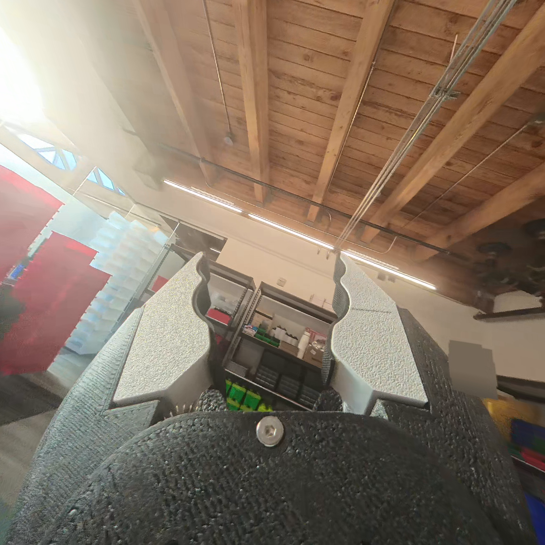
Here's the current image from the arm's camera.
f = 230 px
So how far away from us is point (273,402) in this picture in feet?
9.6 feet
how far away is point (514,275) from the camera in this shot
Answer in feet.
9.5 feet
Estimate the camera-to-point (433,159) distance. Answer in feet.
6.6 feet
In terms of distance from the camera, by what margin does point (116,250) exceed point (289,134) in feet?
2.4 feet
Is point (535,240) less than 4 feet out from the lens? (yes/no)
no
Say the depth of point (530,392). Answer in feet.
7.7 feet
